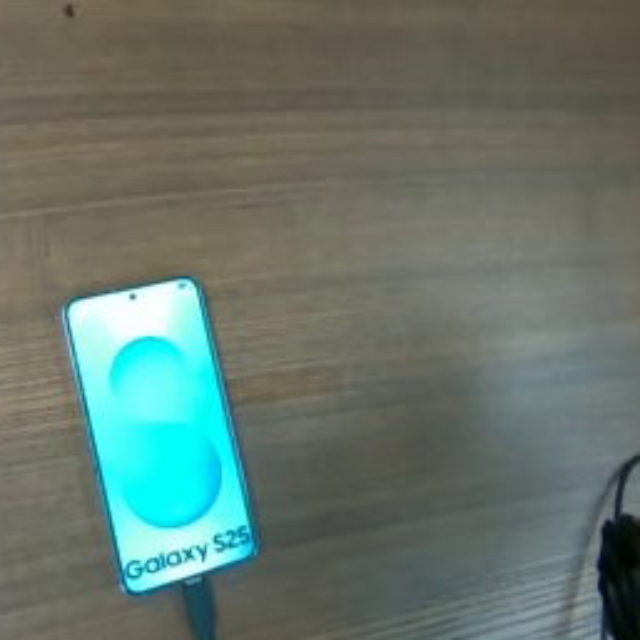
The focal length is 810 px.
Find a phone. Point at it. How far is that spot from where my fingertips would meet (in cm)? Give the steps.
Where the fingertips would meet: pixel (240, 554), depth: about 9.5 cm
Phone: pixel (150, 377), depth: about 39.9 cm
Ahead = object depth - fingertip depth = 39.9 - 9.5 = 30.4 cm
Right of the fingertips: about -4.7 cm
Down from the fingertips: about 2.0 cm
Total distance = sqrt(ahead^2 + right^2 + down^2) = sqrt(30.4^2 + (-4.7)^2 + 2.0^2) = 30.8 cm
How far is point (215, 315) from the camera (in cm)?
42.1
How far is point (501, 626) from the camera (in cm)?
45.2
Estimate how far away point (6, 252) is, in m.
0.391
